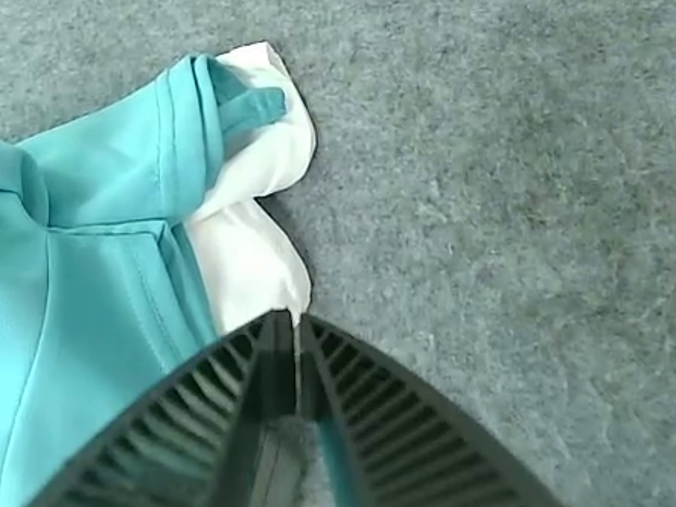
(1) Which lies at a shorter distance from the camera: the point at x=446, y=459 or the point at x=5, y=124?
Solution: Weighing the point at x=446, y=459 against the point at x=5, y=124 for camera distance, the nearer is the point at x=446, y=459.
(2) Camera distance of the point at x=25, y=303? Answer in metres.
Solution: The point at x=25, y=303 appears at a camera distance of 0.199 m.
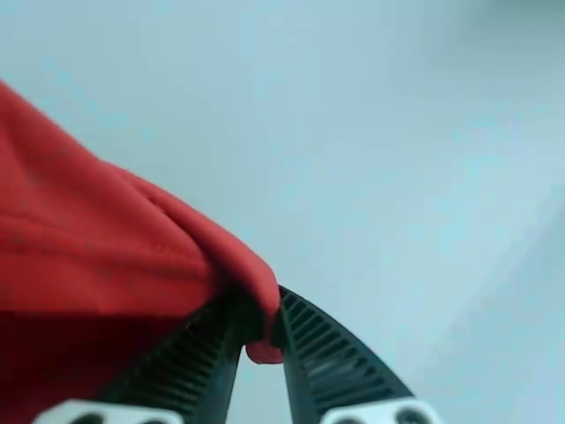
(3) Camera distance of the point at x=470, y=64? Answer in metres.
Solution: The point at x=470, y=64 appears at a camera distance of 0.625 m.
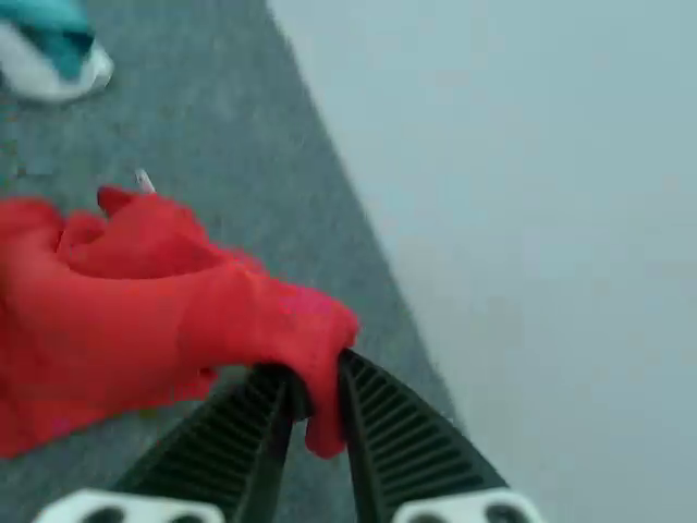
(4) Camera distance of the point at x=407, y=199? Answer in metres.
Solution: The point at x=407, y=199 appears at a camera distance of 0.547 m.
